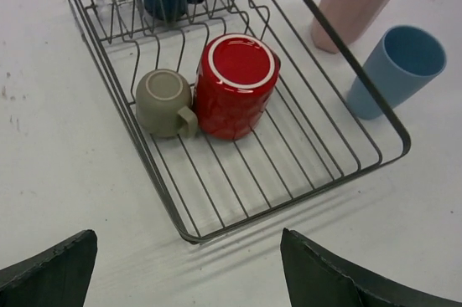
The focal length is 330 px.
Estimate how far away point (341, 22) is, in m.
0.435
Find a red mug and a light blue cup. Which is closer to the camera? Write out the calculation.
Red mug: at (238, 68), depth ≈ 33.1 cm
Light blue cup: at (408, 57), depth ≈ 41.0 cm
Compare the depths: 33.1 < 41.0
Closer to the camera: red mug
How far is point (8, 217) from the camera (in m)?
0.362
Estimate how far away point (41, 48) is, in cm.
44.4
